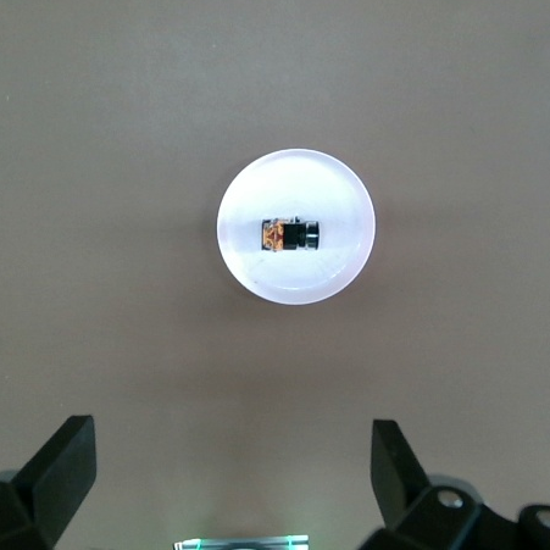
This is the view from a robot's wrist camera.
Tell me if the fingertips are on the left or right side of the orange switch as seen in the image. Left
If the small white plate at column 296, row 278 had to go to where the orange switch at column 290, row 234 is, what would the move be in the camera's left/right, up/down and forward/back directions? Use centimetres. Left 0.9 centimeters, then up 5.2 centimeters, then back 4.2 centimeters
